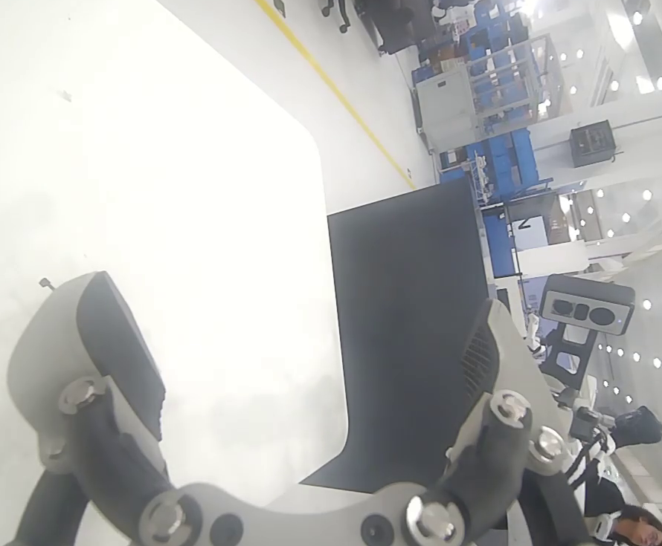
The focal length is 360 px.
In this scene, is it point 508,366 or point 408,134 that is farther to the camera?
point 408,134

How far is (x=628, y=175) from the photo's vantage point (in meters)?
4.936

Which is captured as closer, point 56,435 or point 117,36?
point 56,435

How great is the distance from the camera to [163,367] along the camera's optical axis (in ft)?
1.054

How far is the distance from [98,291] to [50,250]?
22.8 cm

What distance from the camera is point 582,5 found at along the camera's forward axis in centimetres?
470.3

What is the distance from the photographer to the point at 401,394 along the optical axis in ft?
2.730

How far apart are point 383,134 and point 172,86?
3716 mm

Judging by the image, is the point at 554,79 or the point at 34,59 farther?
the point at 554,79

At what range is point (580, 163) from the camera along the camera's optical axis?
204.10 inches

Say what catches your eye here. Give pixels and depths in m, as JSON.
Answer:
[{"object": "dark mat", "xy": [402, 310], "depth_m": 0.867}]

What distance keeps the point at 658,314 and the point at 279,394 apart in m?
7.184

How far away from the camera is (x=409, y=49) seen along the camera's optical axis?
5.642m

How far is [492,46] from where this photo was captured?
4.941 metres

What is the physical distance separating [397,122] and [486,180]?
2.453 meters

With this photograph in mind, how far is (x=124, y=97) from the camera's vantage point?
0.337 m

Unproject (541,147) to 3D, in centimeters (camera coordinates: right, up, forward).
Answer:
(315.2, 188.4, 551.2)

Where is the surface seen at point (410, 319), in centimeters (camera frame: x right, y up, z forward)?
(18.7, -11.1, 85.6)
